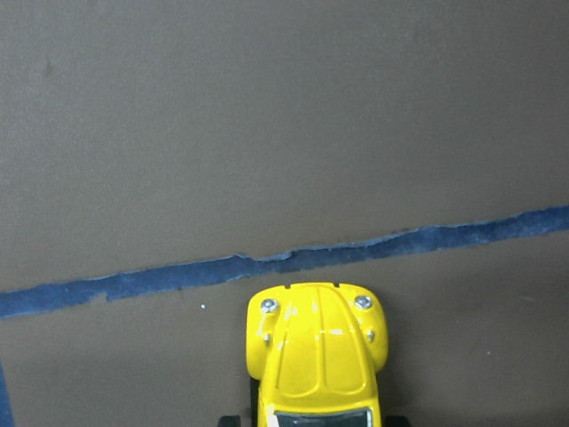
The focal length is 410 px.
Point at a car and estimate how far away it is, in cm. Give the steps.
Position in the image: (316, 346)
Edges: (246, 354), (387, 354)
Size in the image = 387 − 246 = 141 px
Real size ≈ 4.6 cm
Distance from the camera = focal length × real size ÷ size in the image = 410 × 4.6 ÷ 141 = 13.4 cm
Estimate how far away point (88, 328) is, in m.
0.150
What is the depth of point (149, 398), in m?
0.153
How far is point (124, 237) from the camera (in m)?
0.149
